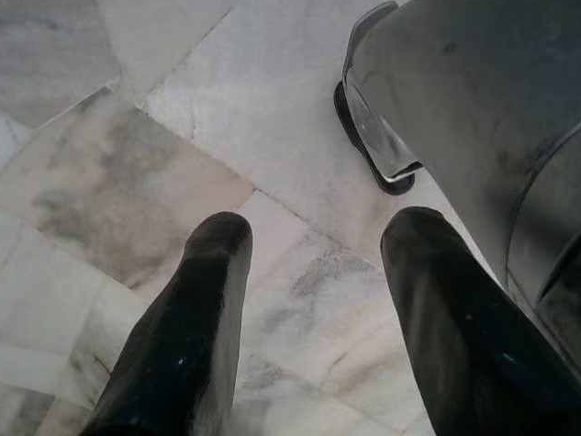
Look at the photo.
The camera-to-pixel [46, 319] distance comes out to 70 cm.
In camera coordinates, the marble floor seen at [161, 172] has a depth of 59 cm.
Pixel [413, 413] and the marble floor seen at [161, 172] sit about 62 cm from each other.
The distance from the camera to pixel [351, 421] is 70 cm.
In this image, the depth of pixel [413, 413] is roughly 68 cm.
